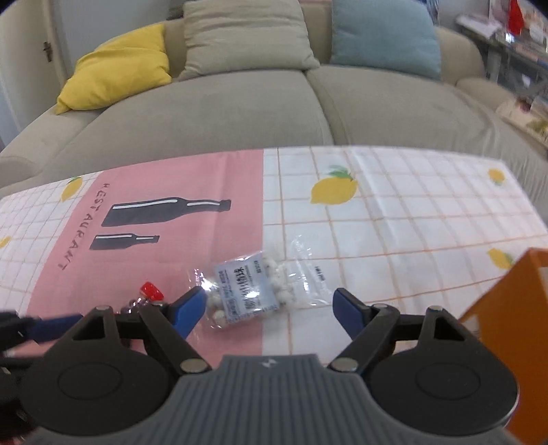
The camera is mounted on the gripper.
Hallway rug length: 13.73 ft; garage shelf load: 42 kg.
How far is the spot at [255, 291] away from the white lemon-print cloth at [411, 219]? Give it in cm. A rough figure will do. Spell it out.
nineteen centimetres

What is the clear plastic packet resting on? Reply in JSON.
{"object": "clear plastic packet", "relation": "on", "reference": "table covering"}

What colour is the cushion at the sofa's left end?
The cushion at the sofa's left end is yellow.

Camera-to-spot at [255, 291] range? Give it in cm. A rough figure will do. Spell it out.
twenty centimetres

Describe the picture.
A black gripper faces a clear plastic packet on a table with pink and lemon-print coverings, with a cushioned sofa behind it.

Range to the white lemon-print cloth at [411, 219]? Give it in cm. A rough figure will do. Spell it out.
twenty-six centimetres

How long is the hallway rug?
The hallway rug is 13.73 ft long.

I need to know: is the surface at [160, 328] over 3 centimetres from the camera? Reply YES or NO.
YES

